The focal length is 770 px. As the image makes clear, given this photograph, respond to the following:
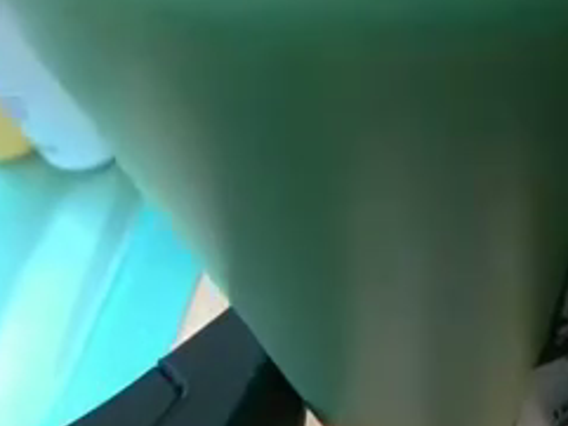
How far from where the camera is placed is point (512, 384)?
6.8 cm

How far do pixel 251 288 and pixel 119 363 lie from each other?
0.30 m

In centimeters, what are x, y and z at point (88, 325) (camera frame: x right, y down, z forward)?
(-8.8, 5.1, 36.1)

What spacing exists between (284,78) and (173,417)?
4.0 cm

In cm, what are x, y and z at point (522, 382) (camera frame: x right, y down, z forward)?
(2.2, 1.5, 6.8)

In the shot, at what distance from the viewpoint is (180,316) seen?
34.6 cm

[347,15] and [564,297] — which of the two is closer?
[347,15]

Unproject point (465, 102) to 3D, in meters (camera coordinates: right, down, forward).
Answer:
(0.009, -0.005, 0.036)

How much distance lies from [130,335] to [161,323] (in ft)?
0.05

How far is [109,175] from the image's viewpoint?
1.339 ft

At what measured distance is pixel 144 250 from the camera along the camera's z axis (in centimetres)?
37.5

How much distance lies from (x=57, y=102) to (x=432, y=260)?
1.125 ft

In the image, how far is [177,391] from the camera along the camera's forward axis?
0.07 m

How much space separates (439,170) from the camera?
41 mm

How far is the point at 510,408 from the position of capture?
0.239ft

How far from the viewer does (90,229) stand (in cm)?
39.1

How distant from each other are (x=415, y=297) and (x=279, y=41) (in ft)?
0.08

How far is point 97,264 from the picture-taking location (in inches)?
14.89
